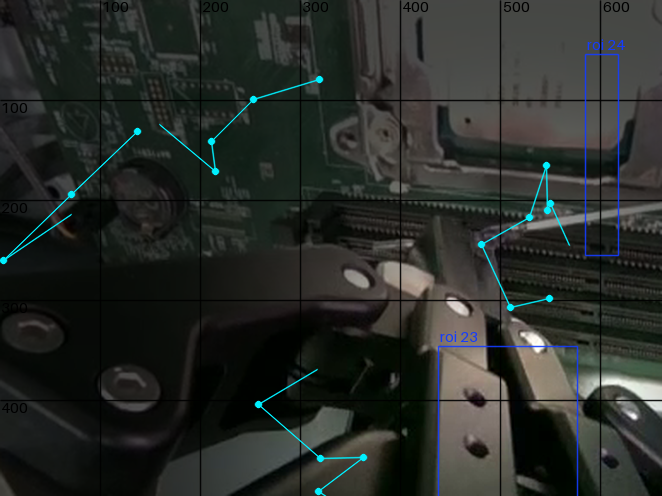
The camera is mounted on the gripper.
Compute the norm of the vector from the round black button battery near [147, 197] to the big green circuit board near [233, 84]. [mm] roughly 47 mm
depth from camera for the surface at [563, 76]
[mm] roughly 138 mm
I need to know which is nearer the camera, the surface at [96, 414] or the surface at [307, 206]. the surface at [96, 414]
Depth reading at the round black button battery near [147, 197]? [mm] roughly 206 mm
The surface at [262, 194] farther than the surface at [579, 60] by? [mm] roughly 62 mm
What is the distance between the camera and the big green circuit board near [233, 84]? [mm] roughly 181 mm
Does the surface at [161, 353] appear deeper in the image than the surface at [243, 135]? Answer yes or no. no
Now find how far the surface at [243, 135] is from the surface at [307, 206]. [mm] roughly 25 mm
